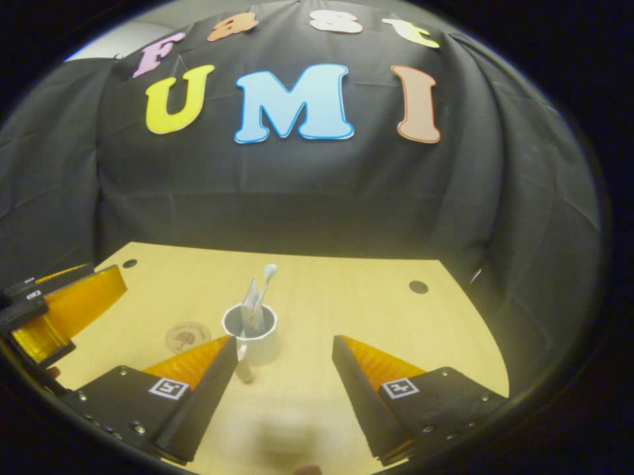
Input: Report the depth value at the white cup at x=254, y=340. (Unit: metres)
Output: 0.208 m
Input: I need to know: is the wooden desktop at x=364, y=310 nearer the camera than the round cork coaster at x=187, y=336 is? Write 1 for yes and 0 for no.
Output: 0
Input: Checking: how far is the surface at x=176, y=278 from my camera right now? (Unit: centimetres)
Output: 42.3 cm
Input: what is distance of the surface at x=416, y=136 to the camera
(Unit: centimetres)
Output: 47.2 cm
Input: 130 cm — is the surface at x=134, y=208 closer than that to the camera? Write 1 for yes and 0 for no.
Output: 1
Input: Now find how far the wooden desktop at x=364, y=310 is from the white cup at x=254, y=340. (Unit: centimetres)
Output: 23.7 cm
